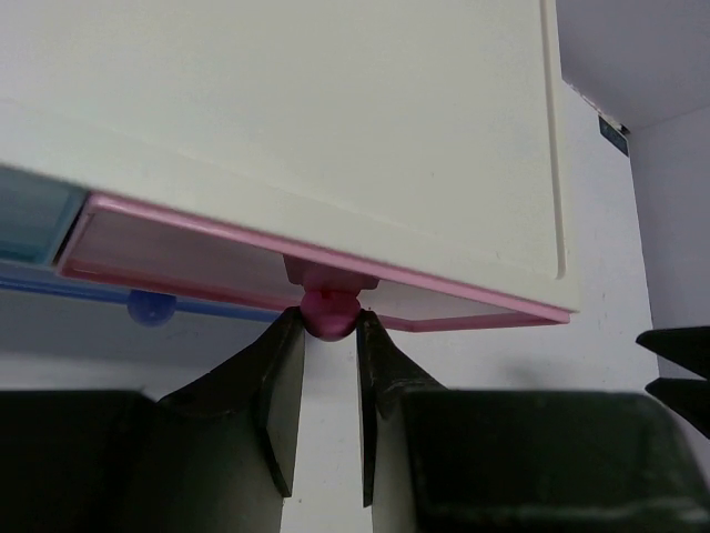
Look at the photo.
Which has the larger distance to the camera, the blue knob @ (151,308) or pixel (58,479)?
The blue knob @ (151,308).
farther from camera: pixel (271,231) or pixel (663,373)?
Pixel (663,373).
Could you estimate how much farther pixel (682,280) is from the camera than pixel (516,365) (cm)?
26.0cm.
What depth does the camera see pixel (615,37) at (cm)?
55.4cm.
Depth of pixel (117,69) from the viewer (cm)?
7.0cm.
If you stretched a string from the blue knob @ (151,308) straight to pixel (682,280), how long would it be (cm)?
77.6cm.
